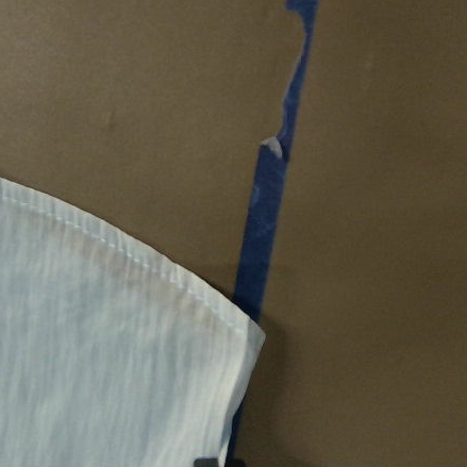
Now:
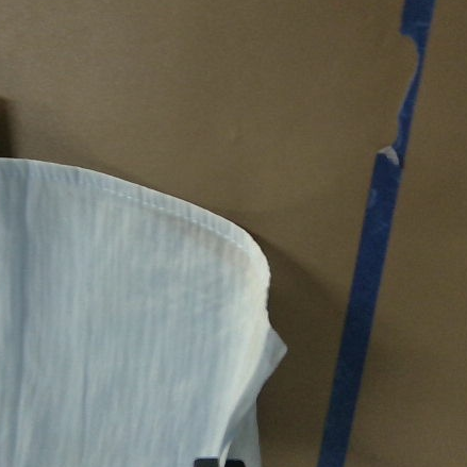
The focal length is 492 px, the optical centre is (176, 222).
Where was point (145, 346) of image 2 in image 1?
[5, 364]
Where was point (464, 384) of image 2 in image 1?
[356, 411]
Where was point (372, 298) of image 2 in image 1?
[255, 310]
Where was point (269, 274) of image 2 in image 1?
moved
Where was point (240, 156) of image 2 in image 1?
[114, 146]
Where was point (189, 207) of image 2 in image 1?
[54, 203]
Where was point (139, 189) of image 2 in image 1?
out of view
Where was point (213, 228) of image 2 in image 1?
[79, 226]
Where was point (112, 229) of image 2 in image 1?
out of view
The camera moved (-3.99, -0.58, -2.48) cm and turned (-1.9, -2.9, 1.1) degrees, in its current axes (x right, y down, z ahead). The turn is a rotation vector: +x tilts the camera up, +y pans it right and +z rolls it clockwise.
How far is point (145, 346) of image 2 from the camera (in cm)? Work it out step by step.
Same point in image 1: (5, 364)
Lens distortion: small
With the camera's turn undone = (5, 364) rotated by (1.9, 2.9, -1.1) degrees = (36, 347)
Shift in x = 36 - 145 = -109 px
Pixels from centre = 36 - 176 = -140 px
Depth = (focal length × move right - pixels from centre × move ahead) / shift = (492 × (-3.99) - (-140) × (-2.48)) / (-109) = (-1963.08 - 347.2) / (-109) = -2310.28 / (-109) = 21.2 cm
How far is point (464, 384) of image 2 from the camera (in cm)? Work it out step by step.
Same point in image 1: (356, 411)
Lens distortion: small
With the camera's turn undone = (356, 411) rotated by (1.9, 2.9, -1.1) degrees = (386, 392)
Shift in x = 386 - 464 = -78 px
Pixels from centre = 386 - 176 = 210 px
Depth = (focal length × move right - pixels from centre × move ahead) / shift = (492 × (-3.99) - 210 × (-2.48)) / (-78) = (-1963.08 - (-520.8)) / (-78) = -1442.28 / (-78) = 18.5 cm
